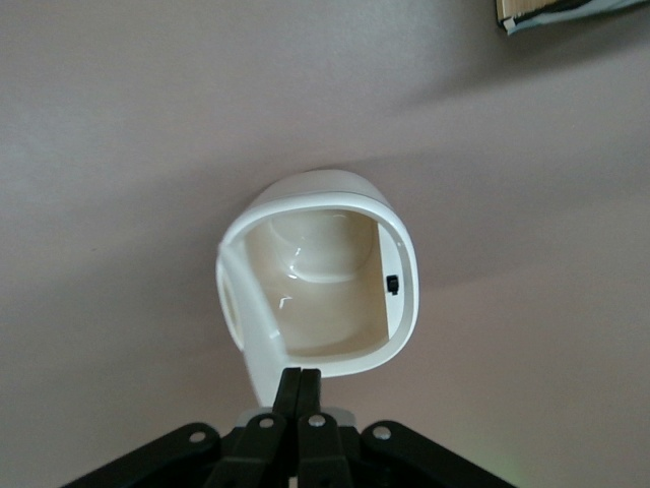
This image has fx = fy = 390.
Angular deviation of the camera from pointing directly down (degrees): 21
